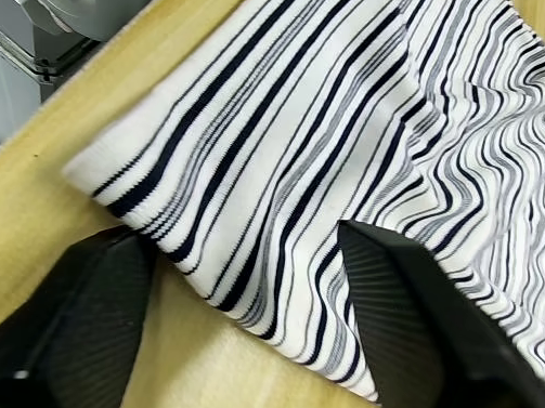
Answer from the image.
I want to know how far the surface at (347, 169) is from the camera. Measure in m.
0.134

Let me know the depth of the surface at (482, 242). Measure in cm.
16.4

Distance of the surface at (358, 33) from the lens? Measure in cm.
14.8

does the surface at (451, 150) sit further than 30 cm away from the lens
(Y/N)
N

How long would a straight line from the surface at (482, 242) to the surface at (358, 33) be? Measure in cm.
11.4

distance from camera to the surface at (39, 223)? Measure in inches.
3.0

